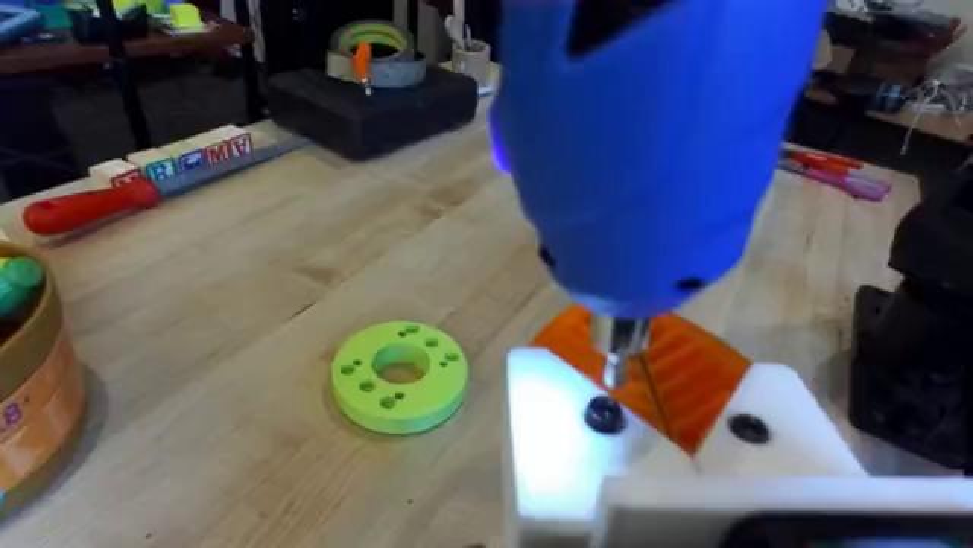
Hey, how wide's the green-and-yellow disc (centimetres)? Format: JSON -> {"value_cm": 8.6}
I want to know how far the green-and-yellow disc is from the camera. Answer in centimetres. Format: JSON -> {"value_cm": 38.1}
